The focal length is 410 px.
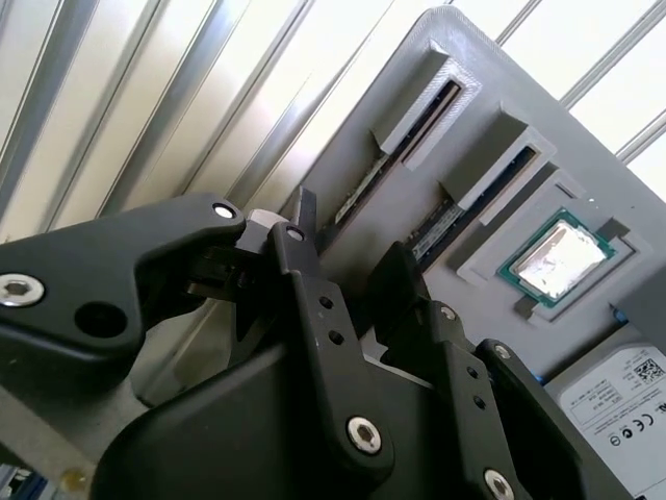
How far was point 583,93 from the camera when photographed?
0.519 ft

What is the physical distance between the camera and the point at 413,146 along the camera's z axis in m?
0.135

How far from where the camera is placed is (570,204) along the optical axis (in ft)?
0.554

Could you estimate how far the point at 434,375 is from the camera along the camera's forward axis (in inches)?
3.84

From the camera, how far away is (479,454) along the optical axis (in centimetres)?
7.0

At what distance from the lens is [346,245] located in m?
0.180

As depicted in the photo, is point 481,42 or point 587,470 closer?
point 587,470

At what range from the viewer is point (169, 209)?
9.8 centimetres

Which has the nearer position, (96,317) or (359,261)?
(96,317)

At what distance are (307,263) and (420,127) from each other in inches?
2.30

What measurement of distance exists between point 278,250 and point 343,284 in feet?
0.271

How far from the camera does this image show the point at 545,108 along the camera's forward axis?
15.4 cm

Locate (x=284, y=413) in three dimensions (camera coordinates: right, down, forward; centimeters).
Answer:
(-0.8, 2.7, 6.8)

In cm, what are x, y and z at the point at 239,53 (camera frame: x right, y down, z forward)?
(-3.3, -7.0, 14.7)

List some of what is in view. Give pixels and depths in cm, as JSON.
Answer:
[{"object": "ram", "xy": [365, 186], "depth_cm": 14.8}, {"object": "hard drive", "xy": [624, 385], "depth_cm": 18.9}, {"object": "processor", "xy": [552, 254], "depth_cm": 17.2}, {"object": "tray", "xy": [468, 302], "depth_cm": 19.8}]

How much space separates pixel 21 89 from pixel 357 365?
0.164m

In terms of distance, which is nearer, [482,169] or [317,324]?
[317,324]

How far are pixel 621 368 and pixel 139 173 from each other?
0.770 ft
